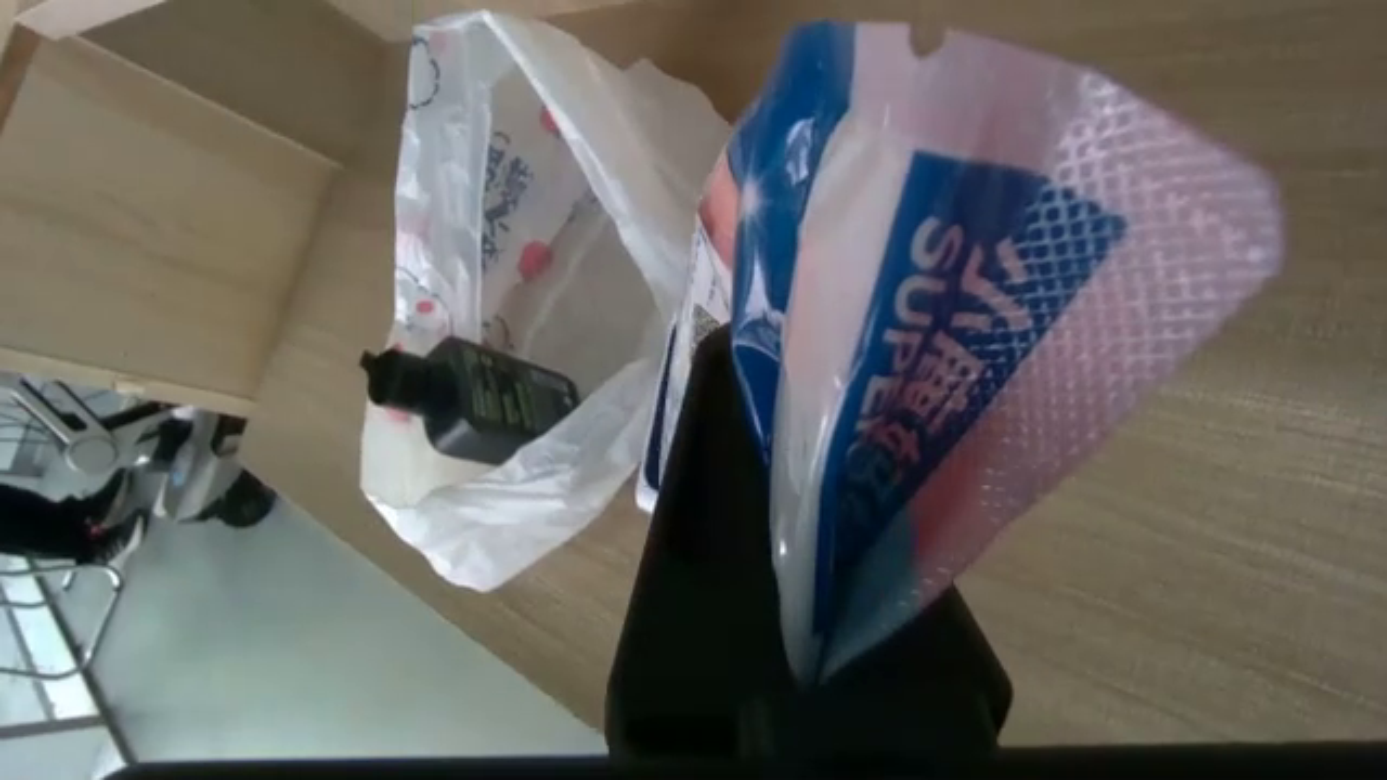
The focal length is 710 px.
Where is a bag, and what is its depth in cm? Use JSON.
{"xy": [575, 261], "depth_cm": 50.4}
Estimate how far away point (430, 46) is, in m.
0.41
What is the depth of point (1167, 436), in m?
0.28
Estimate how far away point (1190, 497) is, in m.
0.27
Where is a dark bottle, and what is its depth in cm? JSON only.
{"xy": [488, 399], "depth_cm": 39.8}
